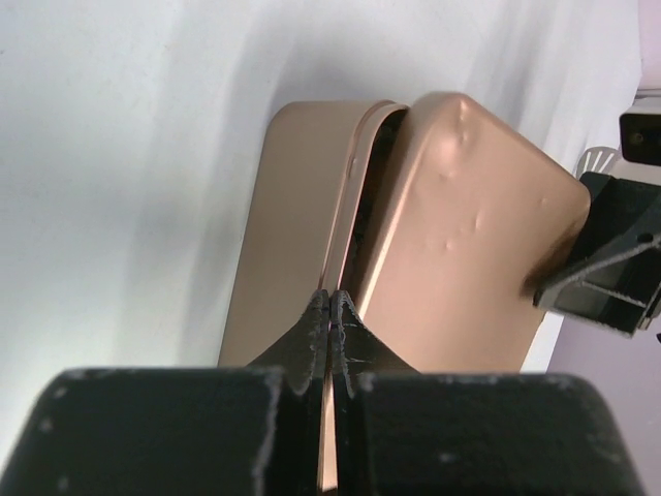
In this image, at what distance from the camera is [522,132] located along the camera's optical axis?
39.0 centimetres

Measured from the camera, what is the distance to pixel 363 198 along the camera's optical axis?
0.161 metres

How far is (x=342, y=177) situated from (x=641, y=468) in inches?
33.57

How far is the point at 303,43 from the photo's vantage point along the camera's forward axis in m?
0.182

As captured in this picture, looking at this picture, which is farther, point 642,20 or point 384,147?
point 642,20

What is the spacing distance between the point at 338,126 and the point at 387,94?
96 millimetres

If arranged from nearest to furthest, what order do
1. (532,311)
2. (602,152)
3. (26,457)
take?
(26,457)
(532,311)
(602,152)

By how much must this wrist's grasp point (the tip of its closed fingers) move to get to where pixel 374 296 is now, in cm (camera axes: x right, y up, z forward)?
(1.8, 0.0, 1.2)

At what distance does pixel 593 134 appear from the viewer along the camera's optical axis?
0.590m

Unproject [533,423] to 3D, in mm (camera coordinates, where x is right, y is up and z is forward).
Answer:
(16, -14, 32)

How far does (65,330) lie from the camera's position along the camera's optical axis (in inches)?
5.42

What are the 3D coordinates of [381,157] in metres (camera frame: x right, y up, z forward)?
(0.019, 0.038, 0.164)

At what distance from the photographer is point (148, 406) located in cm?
3.3

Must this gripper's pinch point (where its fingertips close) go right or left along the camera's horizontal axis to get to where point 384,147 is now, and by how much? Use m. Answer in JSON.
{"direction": "right", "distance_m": 0.023}

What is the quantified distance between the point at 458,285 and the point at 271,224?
97 mm

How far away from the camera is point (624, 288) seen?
0.266 meters

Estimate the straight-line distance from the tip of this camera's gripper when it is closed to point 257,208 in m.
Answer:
0.056

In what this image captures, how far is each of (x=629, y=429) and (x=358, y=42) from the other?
2.720ft

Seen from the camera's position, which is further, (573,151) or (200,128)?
(573,151)

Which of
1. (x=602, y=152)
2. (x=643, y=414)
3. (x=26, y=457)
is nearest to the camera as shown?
(x=26, y=457)

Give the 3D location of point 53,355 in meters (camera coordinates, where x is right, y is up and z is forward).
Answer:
(-0.096, -0.036, 0.137)

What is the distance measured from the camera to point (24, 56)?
114 millimetres

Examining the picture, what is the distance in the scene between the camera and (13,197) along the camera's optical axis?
0.392 ft

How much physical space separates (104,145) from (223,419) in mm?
131

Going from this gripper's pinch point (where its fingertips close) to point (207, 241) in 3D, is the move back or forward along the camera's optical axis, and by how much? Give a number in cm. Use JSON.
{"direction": "forward", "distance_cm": 2.0}

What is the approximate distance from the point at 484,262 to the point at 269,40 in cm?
14.7

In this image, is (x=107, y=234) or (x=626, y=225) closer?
(x=107, y=234)
